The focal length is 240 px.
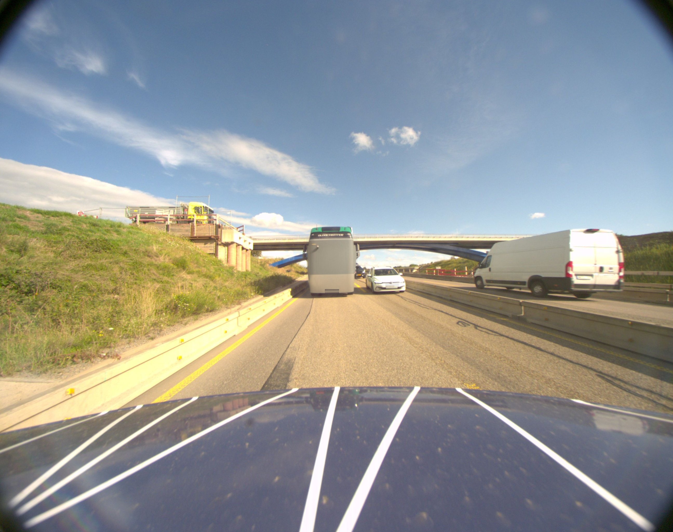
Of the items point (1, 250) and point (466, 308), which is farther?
point (1, 250)

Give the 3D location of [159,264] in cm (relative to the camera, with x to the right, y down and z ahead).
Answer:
(-1128, -28, 1495)

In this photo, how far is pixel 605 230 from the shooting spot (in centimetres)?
768

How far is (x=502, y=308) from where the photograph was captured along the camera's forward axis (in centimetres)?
675

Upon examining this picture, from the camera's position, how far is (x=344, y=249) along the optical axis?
13439 mm

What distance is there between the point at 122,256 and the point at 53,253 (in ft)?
8.11

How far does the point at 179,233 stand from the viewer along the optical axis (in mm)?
23868

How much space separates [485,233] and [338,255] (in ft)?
175

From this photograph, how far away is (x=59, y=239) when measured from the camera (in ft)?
38.7

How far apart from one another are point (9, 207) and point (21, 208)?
0.43 meters

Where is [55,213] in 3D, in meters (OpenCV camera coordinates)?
(-16.86, -3.30, 14.13)

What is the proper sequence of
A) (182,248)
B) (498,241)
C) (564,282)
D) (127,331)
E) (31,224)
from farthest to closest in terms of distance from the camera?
(498,241)
(182,248)
(31,224)
(564,282)
(127,331)

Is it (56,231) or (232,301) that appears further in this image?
(56,231)

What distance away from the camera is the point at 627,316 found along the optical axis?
22.2ft

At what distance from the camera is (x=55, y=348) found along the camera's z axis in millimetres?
4131

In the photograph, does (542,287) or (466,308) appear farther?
(542,287)

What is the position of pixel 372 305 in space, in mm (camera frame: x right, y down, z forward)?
(1494, 1574, 10127)

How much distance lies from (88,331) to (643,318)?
13898 mm

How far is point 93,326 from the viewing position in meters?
5.38

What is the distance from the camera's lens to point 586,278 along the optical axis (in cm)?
805

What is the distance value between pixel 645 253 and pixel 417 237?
47301 mm

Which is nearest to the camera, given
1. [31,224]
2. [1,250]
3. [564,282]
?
[564,282]

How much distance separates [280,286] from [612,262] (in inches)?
733
